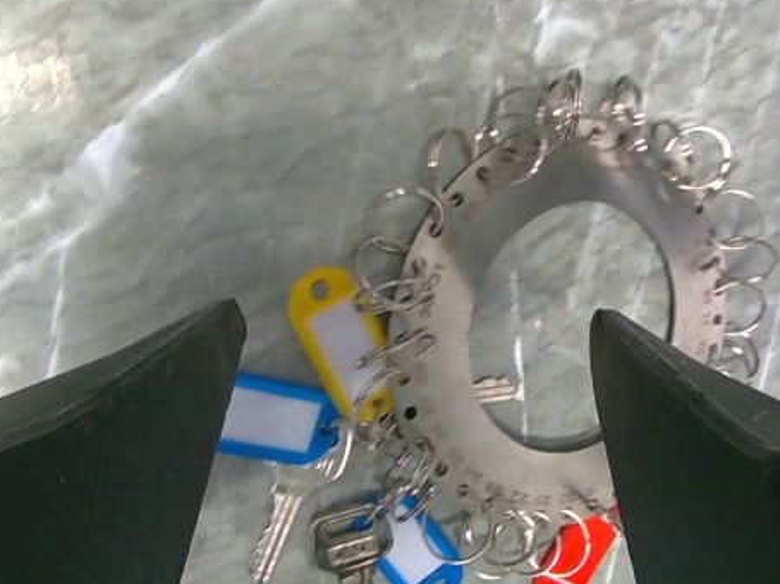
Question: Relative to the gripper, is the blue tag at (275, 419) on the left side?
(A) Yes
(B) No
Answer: (A) Yes

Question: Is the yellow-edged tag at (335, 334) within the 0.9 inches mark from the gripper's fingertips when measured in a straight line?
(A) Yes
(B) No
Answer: (B) No

